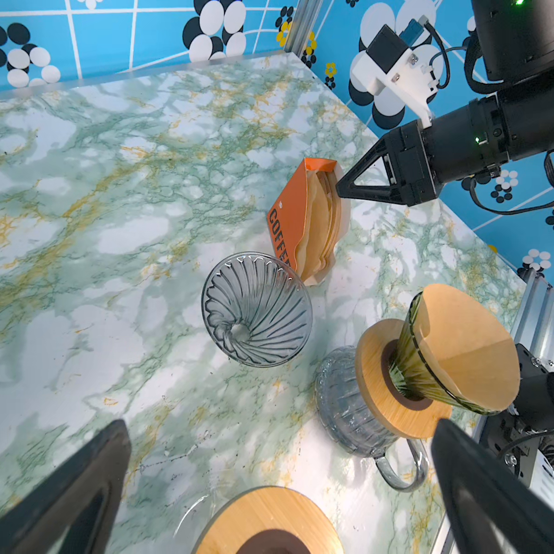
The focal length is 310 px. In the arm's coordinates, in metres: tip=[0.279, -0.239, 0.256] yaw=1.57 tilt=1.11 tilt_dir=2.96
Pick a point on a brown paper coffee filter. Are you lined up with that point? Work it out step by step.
Brown paper coffee filter: at (467, 347)
Going straight down, the gripper lands at: (185, 471)
Error right in the picture ≈ 0.216 m
Error up in the picture ≈ 0.082 m
Picture right, in the arm's axes = (cos(yaw), sin(yaw)) = (cos(1.57), sin(1.57)) = (0.001, 1.000)
Picture up, in the arm's axes = (-sin(yaw), cos(yaw)) = (-1.000, 0.001)
Move = error right · picture right + error up · picture up = 0.216 · (0.001, 1.000) + 0.082 · (-1.000, 0.001) = (-0.082, 0.216) m
Goal = tip + move = (0.279, -0.239) + (-0.082, 0.216) = (0.197, -0.023) m
Distance to move = √((-0.082)² + 0.216²) = 0.231 m
Lined up (within 0.02 m)? 0.231 ≥ 0.02, so no
